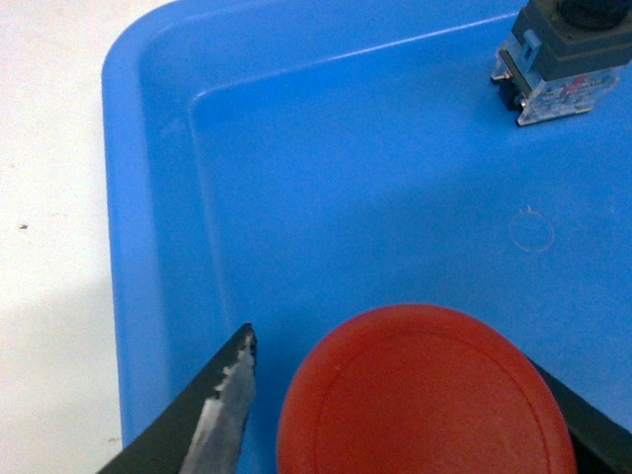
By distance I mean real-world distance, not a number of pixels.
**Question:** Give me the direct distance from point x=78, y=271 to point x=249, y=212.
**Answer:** About 0.066 m

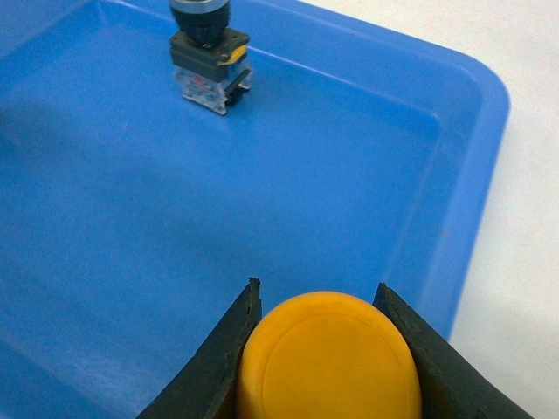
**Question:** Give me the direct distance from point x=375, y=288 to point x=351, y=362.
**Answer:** About 0.093 m

